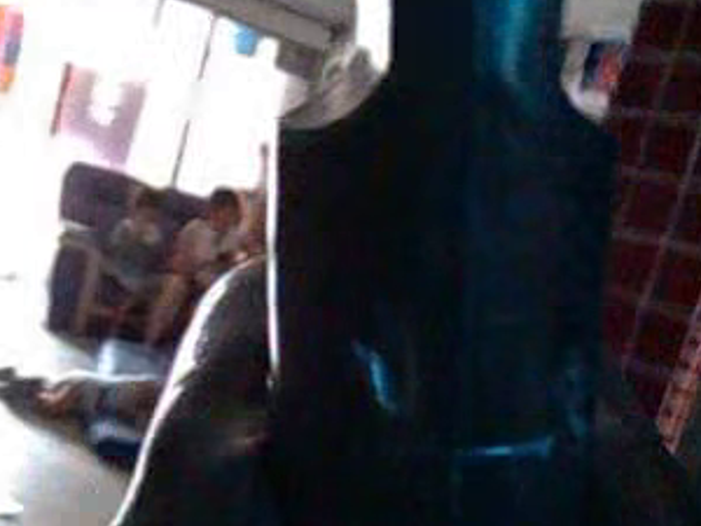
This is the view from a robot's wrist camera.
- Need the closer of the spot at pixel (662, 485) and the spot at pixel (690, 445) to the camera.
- The spot at pixel (662, 485)
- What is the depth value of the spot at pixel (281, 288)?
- 64 mm
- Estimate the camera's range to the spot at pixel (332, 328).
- 60 mm
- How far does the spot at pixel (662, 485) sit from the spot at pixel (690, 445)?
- 775 mm
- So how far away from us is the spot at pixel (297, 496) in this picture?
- 64 mm
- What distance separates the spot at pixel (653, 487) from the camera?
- 67 mm
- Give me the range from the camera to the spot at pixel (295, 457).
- 63 mm
